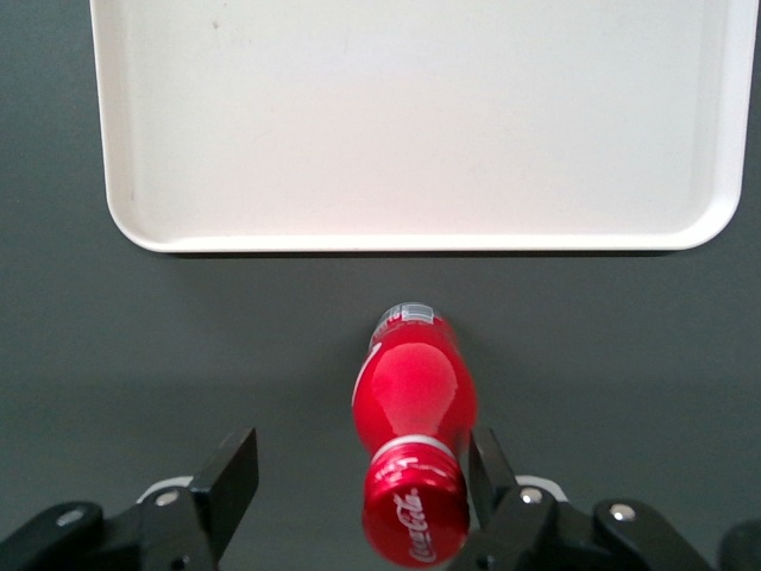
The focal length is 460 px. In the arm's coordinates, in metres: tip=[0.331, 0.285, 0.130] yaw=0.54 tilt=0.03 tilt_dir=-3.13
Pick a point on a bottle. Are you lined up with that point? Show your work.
Bottle: pixel (415, 399)
Where the gripper would land: (360, 429)
Offset right in the picture: about 0.020 m
Offset up in the picture: about 0.011 m
Picture right, in the arm's axes = (cos(yaw), sin(yaw)) = (cos(0.54), sin(0.54)) = (0.858, 0.514)
Picture up, in the arm's axes = (-sin(yaw), cos(yaw)) = (-0.514, 0.858)
Move = offset right * picture right + offset up * picture up = 0.020 * (0.858, 0.514) + 0.011 * (-0.514, 0.858) = (0.012, 0.020) m
New position = tip + move = (0.331, 0.285) + (0.012, 0.020) = (0.343, 0.305) m
Length of the move = sqrt(0.012^2 + 0.020^2) = 0.023 m
Lined up (within 0.02 m)? 0.023 >= 0.02, so no
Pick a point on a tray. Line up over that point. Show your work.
Tray: pixel (416, 119)
Where the gripper would land: (360, 429)
Offset right in the picture: about 0.026 m
Offset up in the picture: about 0.138 m
Picture right, in the arm's axes = (cos(yaw), sin(yaw)) = (cos(0.54), sin(0.54)) = (0.858, 0.514)
Picture up, in the arm's axes = (-sin(yaw), cos(yaw)) = (-0.514, 0.858)
Move = offset right * picture right + offset up * picture up = 0.026 * (0.858, 0.514) + 0.138 * (-0.514, 0.858) = (-0.049, 0.132) m
New position = tip + move = (0.331, 0.285) + (-0.049, 0.132) = (0.282, 0.417) m
Length of the move = sqrt((-0.049)^2 + 0.132^2) = 0.141 m
Lined up before moving (within 0.02 m)? 0.141 >= 0.02, so no
